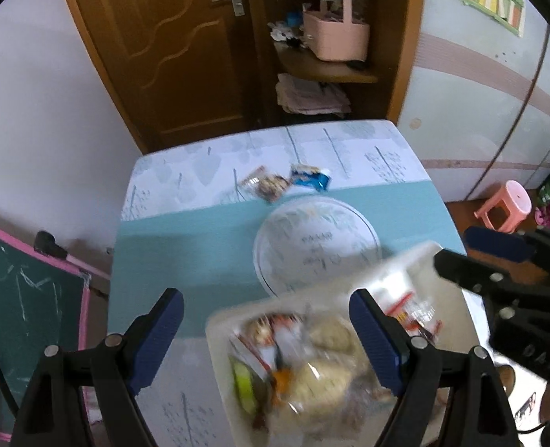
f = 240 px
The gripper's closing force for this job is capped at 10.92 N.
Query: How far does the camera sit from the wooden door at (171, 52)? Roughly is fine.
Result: Along the camera's viewing axis, the wooden door at (171, 52) is 908 mm out.
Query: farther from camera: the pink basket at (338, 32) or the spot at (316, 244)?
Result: Of the pink basket at (338, 32) and the spot at (316, 244), the more remote from the camera is the pink basket.
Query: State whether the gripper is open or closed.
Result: The gripper is open.
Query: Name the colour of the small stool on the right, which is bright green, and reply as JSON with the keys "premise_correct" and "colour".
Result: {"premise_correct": false, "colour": "pink"}
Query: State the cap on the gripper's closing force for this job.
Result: 10.92 N
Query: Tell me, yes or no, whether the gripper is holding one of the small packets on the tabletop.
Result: No, the gripper is not holding either of those packets.
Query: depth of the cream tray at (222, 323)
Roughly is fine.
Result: The depth of the cream tray at (222, 323) is 250 mm.
